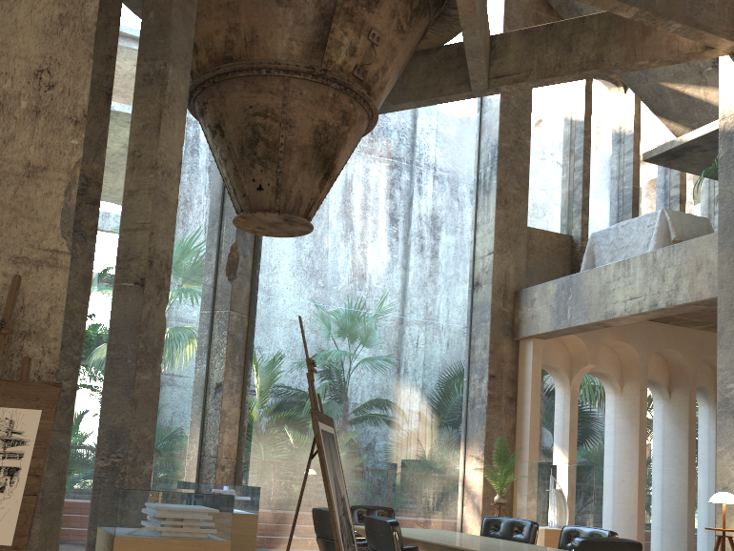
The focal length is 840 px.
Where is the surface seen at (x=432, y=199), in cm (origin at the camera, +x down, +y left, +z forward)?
(-506, -439, 5805)

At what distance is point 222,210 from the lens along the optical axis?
1116 cm

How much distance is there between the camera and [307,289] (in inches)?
2086

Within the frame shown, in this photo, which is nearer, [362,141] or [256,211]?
[256,211]

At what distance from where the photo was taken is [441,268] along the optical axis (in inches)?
2248

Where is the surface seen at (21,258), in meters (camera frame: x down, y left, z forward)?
(-0.09, 1.92, 4.59)

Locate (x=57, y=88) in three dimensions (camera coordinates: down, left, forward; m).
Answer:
(-1.07, 1.78, 4.87)

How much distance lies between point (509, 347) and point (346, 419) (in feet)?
118

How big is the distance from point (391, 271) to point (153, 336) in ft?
160

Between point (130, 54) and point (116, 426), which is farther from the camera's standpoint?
point (130, 54)

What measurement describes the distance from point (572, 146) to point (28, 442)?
11.2 metres

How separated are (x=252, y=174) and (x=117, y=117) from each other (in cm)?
3903

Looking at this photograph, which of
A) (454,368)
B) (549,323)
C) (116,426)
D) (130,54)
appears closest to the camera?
(116,426)

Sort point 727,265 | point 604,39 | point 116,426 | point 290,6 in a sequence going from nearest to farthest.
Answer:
point 116,426 < point 290,6 < point 727,265 < point 604,39

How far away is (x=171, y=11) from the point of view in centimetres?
682

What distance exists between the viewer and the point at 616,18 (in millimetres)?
9461

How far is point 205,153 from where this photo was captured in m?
48.4

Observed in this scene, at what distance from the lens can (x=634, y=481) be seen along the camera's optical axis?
12380mm

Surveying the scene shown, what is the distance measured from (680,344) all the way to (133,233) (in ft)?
31.2

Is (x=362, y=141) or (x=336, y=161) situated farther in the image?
(x=362, y=141)

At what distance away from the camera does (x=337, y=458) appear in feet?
16.4

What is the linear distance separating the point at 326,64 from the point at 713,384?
9.12 metres

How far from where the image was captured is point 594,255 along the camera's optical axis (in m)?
11.9
